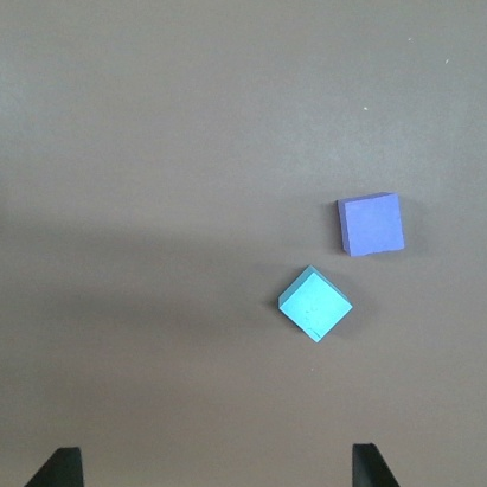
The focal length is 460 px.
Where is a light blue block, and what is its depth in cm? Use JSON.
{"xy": [311, 302], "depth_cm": 52.4}
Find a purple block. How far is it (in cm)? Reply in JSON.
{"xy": [371, 217], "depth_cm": 49.9}
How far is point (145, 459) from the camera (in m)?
0.635
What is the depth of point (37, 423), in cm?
63.7
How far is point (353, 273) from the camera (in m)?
0.570
